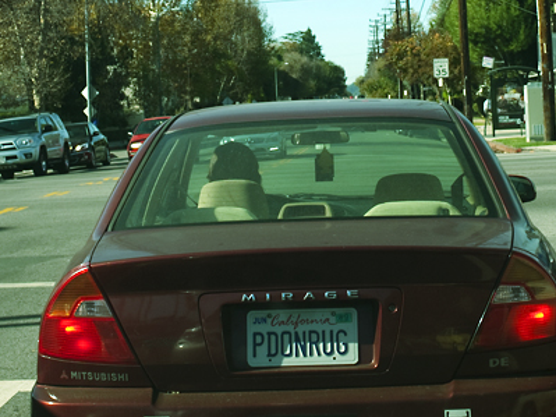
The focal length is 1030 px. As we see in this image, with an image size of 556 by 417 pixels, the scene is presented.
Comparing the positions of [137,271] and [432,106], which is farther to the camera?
[432,106]

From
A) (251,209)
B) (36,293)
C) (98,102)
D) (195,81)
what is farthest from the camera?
(195,81)

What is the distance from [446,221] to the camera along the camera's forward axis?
11.5ft

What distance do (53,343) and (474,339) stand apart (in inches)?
53.2

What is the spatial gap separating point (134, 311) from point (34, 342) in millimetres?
3898

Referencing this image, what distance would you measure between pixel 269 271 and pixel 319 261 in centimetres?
16

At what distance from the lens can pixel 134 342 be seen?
10.6 ft

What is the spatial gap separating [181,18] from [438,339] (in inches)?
2382

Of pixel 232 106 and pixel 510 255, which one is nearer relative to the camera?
pixel 510 255

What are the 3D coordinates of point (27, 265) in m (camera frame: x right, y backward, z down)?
(-2.58, -10.64, 0.59)

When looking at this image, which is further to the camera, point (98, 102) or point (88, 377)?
point (98, 102)

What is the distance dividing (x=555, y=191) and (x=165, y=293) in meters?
13.5

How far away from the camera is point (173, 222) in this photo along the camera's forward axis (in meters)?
4.01

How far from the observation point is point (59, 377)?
3.31 meters

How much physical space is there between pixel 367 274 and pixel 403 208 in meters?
0.82

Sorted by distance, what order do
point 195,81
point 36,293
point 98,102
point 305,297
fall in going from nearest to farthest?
point 305,297 < point 36,293 < point 98,102 < point 195,81

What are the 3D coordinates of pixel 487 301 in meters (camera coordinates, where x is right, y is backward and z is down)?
(0.65, -3.17, 0.29)

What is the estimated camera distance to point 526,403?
3.09 metres

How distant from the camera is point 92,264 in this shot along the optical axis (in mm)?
3340

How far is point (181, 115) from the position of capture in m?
4.81

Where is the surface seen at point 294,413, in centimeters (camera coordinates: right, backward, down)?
(5, -311, 62)

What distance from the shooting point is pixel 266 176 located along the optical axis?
20.1 ft

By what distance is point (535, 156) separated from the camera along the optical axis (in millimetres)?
25589
